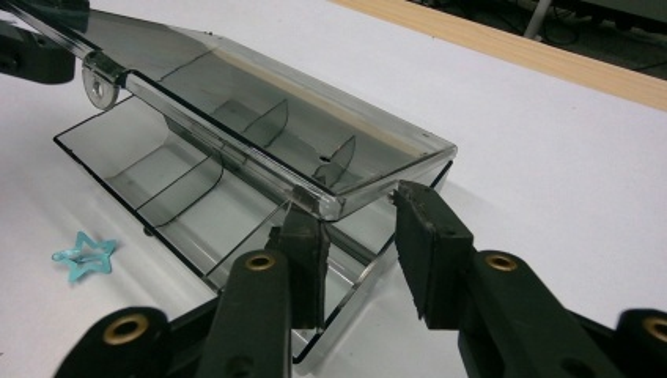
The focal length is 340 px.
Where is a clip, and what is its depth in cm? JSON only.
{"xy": [85, 255], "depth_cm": 19.0}
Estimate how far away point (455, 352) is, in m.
0.162
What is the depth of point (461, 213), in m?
0.210
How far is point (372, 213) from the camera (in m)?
0.208
